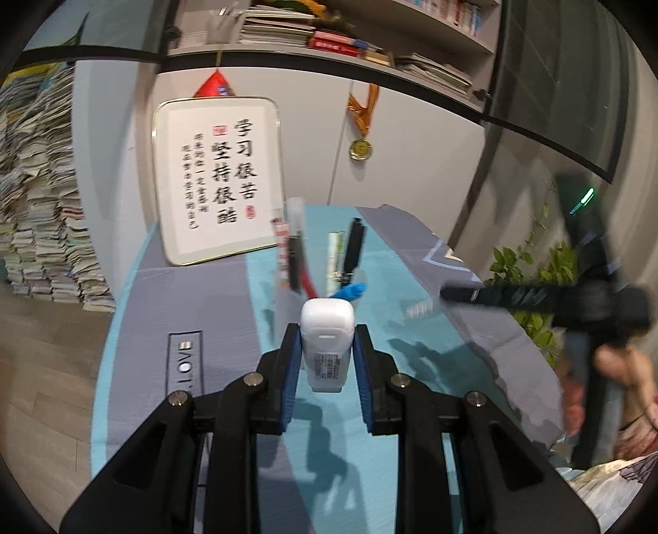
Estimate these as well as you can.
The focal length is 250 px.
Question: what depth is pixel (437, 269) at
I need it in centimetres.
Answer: approx. 42.2 centimeters

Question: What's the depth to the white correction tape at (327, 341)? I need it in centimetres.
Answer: approx. 10.9 centimeters

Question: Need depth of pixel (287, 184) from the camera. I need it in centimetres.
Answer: approx. 66.8 centimeters

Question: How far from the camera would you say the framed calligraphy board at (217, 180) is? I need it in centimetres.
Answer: approx. 31.4 centimeters

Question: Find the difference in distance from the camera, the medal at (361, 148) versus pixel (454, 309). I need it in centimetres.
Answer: approx. 29.5 centimeters

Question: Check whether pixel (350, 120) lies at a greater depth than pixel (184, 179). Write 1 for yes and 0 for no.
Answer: 1

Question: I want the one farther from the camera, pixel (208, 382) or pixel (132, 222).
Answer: pixel (132, 222)

